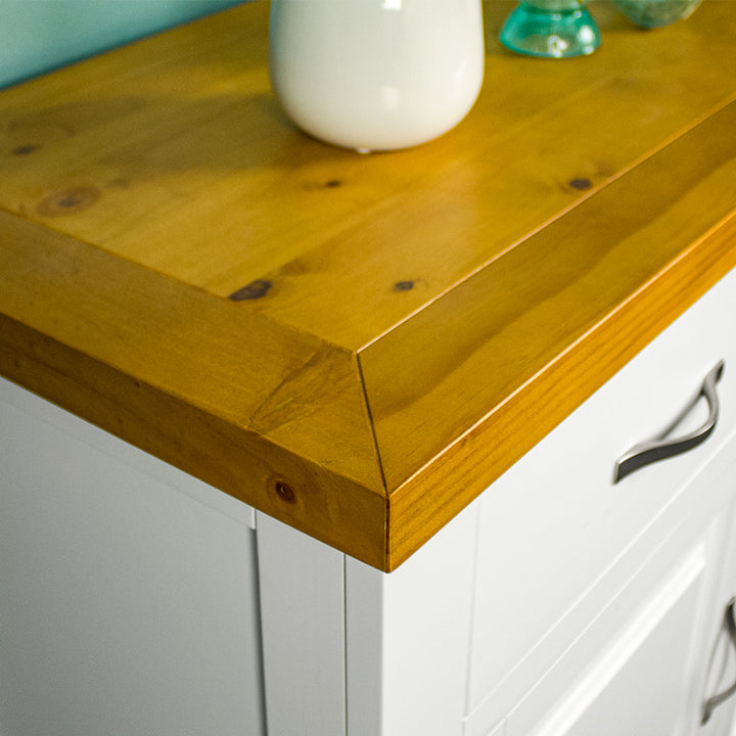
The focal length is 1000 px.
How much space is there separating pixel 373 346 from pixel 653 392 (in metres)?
0.22

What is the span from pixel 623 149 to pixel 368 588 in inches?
13.6

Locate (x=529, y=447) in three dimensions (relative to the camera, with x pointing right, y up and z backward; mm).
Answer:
(70, -35, -435)

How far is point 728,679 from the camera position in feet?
3.52

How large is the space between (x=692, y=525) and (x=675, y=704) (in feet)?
0.79

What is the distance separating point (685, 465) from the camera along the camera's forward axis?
688 millimetres

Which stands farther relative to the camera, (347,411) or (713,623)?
(713,623)

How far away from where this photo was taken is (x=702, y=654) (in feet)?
3.10

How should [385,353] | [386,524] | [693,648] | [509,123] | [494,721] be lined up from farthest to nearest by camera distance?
[693,648] → [509,123] → [494,721] → [385,353] → [386,524]

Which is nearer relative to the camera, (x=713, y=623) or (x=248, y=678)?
(x=248, y=678)

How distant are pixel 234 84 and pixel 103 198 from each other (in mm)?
194

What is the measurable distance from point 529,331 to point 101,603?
0.29 m

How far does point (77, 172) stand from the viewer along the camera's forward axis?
0.59 meters

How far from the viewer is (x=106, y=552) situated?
536 millimetres

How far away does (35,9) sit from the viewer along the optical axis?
0.74 m

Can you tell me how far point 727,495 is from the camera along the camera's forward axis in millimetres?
829

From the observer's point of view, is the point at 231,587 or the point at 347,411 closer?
the point at 347,411

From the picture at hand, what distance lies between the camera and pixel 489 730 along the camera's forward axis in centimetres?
54

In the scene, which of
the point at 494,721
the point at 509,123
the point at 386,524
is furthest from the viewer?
the point at 509,123

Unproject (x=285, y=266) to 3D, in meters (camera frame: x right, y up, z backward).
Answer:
(-0.04, 0.05, -0.50)

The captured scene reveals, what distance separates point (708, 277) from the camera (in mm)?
550

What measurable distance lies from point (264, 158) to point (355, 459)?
0.95 ft

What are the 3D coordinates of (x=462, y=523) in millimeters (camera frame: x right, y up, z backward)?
(40, -67, -427)
